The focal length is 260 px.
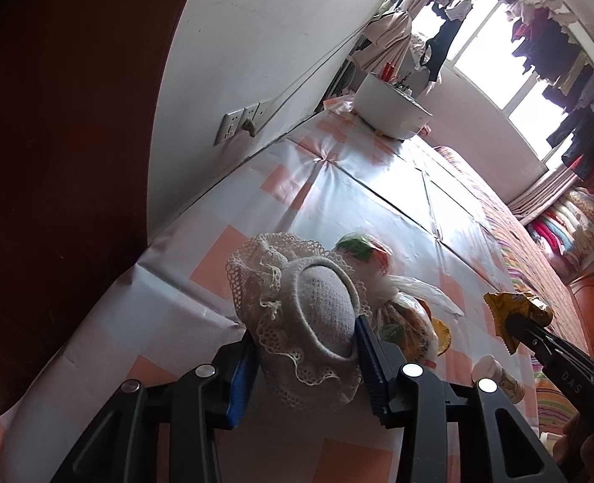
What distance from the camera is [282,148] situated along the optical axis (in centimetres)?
30.1

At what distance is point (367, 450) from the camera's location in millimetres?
120

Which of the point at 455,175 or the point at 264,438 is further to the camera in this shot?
the point at 455,175

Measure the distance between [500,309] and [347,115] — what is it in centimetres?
52.0

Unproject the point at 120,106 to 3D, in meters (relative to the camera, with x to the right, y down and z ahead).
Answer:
(-0.083, -0.064, 0.088)

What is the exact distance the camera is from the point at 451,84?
5.976 feet

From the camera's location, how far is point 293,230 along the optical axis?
0.217 meters

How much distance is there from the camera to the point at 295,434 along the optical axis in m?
0.114

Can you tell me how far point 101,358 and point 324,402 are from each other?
112mm

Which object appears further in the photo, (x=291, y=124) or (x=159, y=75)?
(x=291, y=124)

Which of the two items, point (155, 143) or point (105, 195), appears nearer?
point (105, 195)

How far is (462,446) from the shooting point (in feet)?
0.157

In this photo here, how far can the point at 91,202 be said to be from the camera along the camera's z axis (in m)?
0.106

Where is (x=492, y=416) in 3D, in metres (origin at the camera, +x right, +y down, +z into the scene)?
(0.053, 0.047, 0.043)

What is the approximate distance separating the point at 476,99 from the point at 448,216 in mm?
2411

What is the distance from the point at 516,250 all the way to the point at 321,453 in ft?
2.935

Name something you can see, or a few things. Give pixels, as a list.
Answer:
- cream lace-trimmed sock (305,307)

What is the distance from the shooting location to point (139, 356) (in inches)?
4.18
